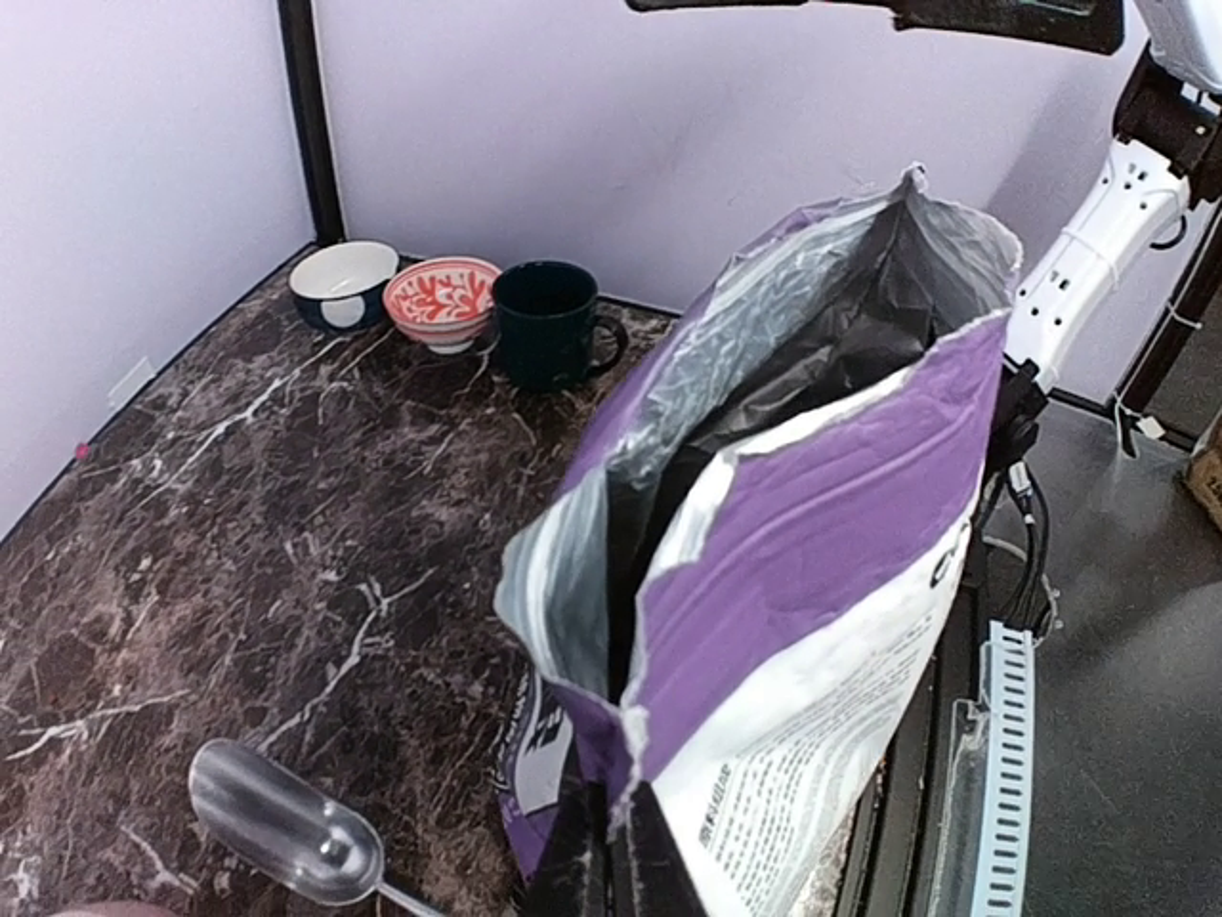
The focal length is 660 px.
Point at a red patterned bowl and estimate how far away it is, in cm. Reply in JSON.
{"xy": [442, 298], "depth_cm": 62.1}
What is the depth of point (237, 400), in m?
0.552
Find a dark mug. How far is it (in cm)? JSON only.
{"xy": [550, 321], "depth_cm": 51.0}
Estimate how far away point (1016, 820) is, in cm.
31.6
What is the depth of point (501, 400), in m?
0.562
